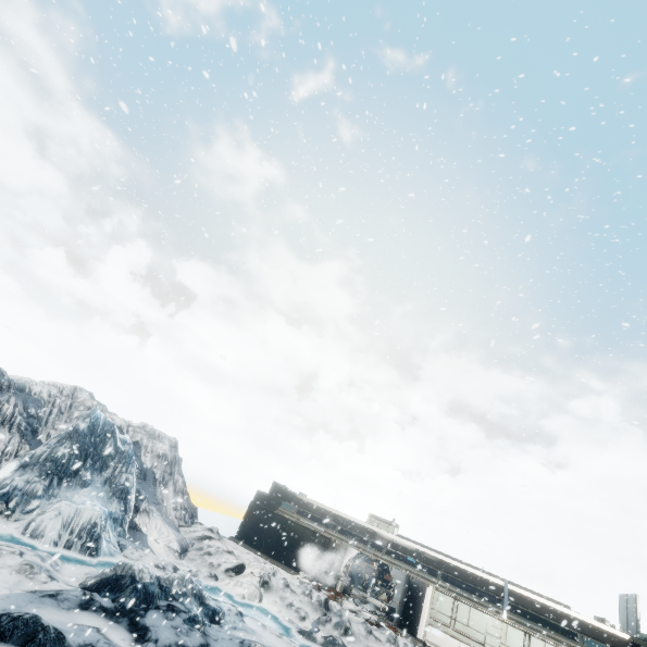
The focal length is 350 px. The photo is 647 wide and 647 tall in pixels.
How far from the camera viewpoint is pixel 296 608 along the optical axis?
1758cm

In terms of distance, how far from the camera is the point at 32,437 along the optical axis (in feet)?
64.1

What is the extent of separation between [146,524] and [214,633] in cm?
1036

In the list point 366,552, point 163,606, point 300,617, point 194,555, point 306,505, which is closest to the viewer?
point 163,606

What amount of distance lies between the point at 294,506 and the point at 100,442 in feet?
48.0

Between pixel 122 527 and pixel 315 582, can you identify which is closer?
pixel 122 527

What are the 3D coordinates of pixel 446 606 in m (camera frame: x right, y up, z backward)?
(7.11, -16.42, -19.60)

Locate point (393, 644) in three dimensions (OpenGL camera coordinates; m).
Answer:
(3.48, -16.07, -16.89)

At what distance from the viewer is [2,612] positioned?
8.26 meters

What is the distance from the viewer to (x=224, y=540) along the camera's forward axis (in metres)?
23.9

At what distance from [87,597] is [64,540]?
4809 millimetres

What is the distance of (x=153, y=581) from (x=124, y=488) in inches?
387

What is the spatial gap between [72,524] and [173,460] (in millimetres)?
11747

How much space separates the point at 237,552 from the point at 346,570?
7.21m

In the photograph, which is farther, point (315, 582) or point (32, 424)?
point (315, 582)

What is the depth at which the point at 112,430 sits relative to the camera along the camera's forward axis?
72.7 ft

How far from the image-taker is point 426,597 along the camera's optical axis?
797 inches

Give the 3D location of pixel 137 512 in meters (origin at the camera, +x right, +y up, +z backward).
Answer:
(-10.85, -11.14, -20.12)

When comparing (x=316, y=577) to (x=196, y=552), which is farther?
(x=316, y=577)

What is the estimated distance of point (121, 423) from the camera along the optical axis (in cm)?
2543

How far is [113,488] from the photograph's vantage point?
19303 mm

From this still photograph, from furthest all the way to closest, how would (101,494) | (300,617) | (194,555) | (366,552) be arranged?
(366,552) > (194,555) > (101,494) > (300,617)

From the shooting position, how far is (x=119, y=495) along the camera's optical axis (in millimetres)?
19151
